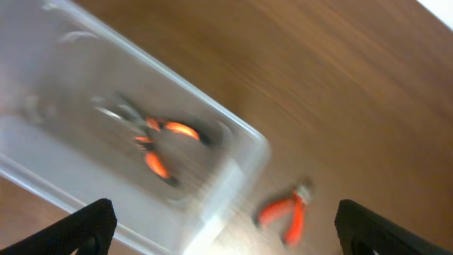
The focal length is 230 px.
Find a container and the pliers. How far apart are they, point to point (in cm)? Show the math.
Container: at (71, 159), depth ≈ 33.9 cm
Pliers: at (142, 125), depth ≈ 33.8 cm
Offset in the image plane ≈ 11.8 cm
Depth offset = 33.9 − 33.8 = 0.1 cm
Total distance = √(offset in the image plane² + depth offset²) = √(11.8² + 0.1²) = 11.8 cm
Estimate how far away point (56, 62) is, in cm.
32.3
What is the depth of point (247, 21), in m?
0.330
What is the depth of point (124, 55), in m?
0.326
